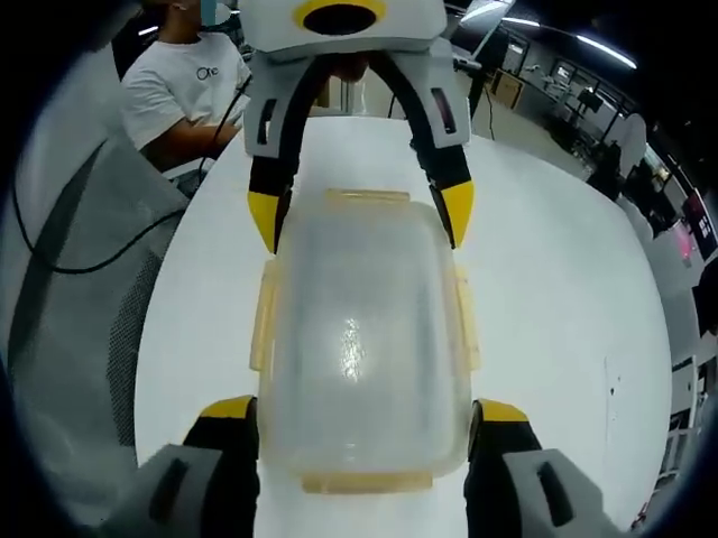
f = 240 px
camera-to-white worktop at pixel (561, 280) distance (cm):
22.7
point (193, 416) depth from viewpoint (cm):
14.4
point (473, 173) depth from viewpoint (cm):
30.2
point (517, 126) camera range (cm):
214.8
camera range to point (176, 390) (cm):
15.1
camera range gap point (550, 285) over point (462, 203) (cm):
9.9
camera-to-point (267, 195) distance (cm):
13.0
